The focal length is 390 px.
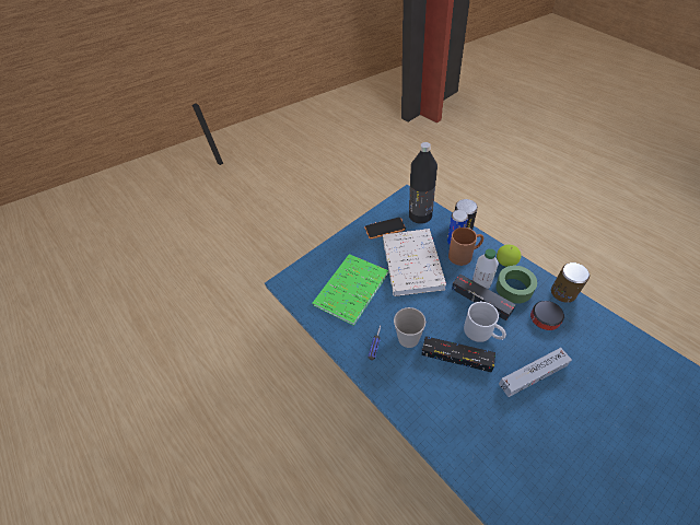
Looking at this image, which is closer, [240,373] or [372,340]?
[372,340]

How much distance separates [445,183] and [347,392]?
1.478 metres

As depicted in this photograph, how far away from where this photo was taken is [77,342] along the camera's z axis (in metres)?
2.003

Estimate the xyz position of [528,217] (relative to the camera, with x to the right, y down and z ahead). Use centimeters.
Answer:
(104.0, -26.4, 225.6)

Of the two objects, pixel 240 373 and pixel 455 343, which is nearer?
pixel 455 343

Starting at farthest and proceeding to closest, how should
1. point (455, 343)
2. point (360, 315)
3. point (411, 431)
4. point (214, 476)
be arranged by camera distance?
point (214, 476) > point (360, 315) > point (455, 343) > point (411, 431)

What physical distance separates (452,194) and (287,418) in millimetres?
1619

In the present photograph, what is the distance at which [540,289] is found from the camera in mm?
1220

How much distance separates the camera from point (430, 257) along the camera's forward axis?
1300 millimetres

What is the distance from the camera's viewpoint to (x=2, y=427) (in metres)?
1.760

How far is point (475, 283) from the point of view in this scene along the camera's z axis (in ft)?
3.969

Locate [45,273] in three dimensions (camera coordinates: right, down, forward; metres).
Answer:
(-1.825, 0.069, 2.325)

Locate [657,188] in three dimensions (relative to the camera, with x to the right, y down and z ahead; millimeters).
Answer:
(1827, -438, 2302)

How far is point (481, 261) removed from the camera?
3.803 ft

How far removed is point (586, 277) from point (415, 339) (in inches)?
20.56

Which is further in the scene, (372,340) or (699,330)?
(699,330)

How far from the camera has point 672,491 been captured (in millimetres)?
868

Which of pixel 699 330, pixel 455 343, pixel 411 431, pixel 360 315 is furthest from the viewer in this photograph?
pixel 699 330

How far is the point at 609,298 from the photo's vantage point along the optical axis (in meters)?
1.885

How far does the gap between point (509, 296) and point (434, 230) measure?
14.35 inches

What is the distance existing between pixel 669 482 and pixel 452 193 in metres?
1.820

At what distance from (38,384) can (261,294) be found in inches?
44.56

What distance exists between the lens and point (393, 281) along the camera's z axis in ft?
4.113
